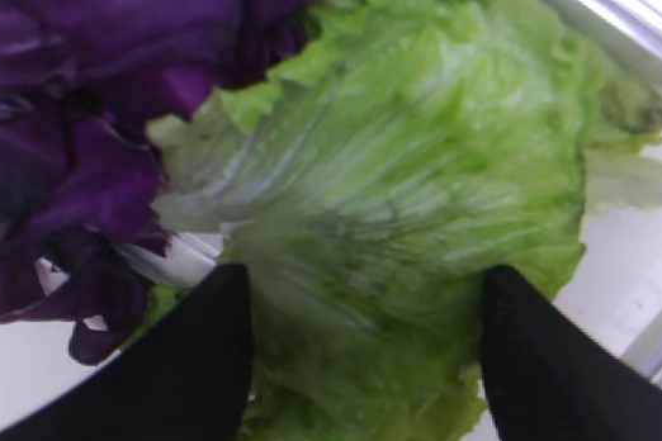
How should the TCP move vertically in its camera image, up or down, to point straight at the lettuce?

Up.

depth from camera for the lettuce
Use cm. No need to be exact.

11 centimeters.

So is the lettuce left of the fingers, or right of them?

Right.

